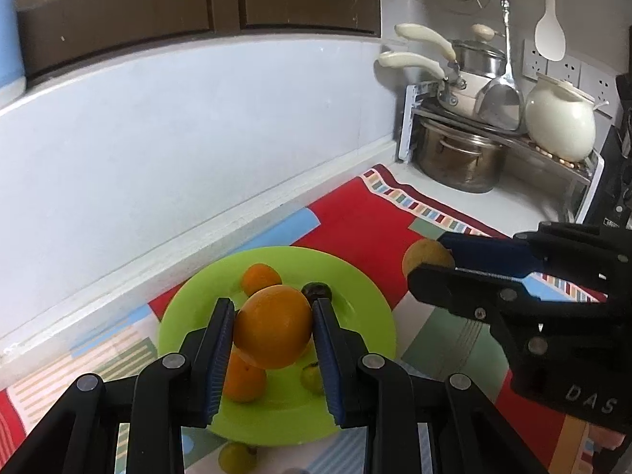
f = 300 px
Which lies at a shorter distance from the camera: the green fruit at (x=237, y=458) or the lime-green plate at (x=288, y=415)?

the green fruit

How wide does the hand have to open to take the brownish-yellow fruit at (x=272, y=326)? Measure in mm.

around 29 mm

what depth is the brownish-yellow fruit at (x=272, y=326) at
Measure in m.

around 0.105 m

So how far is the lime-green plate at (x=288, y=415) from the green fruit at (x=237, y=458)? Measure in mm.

around 53 mm

